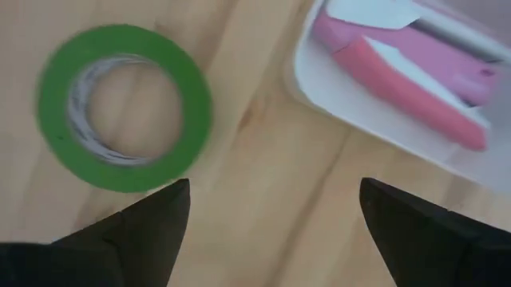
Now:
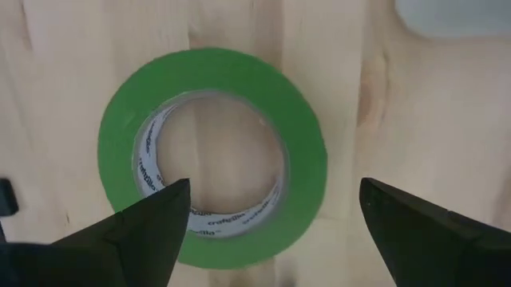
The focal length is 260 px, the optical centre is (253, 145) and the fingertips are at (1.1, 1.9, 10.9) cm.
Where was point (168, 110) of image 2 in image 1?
[117, 60]
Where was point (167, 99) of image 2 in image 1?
[121, 52]
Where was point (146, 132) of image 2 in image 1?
[92, 67]
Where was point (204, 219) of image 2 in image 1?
[106, 150]
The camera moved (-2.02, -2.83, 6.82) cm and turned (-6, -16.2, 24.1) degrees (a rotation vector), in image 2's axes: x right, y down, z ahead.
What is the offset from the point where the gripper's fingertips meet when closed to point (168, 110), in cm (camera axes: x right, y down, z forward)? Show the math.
Same point in image 1: (117, 60)
Lens distortion: small
Without the rotation = (117, 60) rotated by (6, 16.2, -24.1) degrees = (171, 85)
Parallax in y = 85 - 110 = -25 px
Pixels from centre = 85 - 145 = -60 px
Depth = (focal length × move down - pixels from centre × move ahead) / parallax = (260 × (-2.83) - (-60) × 6.82) / (-25) = (-735.8 - (-409.2)) / (-25) = -326.6 / (-25) = 13.1 cm
Right of the camera = (x - centre x) × depth / focal length = (168 - 253) × 13.1 / 260 = -4.3 cm
Down from the camera = (y - centre y) × depth / focal length = (110 - 145) × 13.1 / 260 = -1.8 cm
From the fingertips = (right, down, depth) - fingertips = (-4.3, -1.8, 13.1) - (1.1, 1.9, 10.9) = (-5.4, -3.7, 2.2) cm
Between the fingers? no
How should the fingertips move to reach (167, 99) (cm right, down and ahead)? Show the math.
Same point in image 1: (121, 52)
Lens distortion: small
Without the rotation = (121, 52) rotated by (6, 16.2, -24.1) degrees = (171, 77)
Parallax in y = 77 - 99 = -22 px
Pixels from centre = 77 - 145 = -68 px
Depth = (focal length × move down - pixels from centre × move ahead) / parallax = (260 × (-2.83) - (-68) × 6.82) / (-22) = (-735.8 - (-463.76)) / (-22) = -272.04 / (-22) = 12.4 cm
Right of the camera = (x - centre x) × depth / focal length = (167 - 253) × 12.4 / 260 = -4.1 cm
Down from the camera = (y - centre y) × depth / focal length = (99 - 145) × 12.4 / 260 = -2.2 cm
From the fingertips = (right, down, depth) - fingertips = (-4.1, -2.2, 12.4) - (1.1, 1.9, 10.9) = (-5.2, -4.1, 1.5) cm
Between the fingers? no
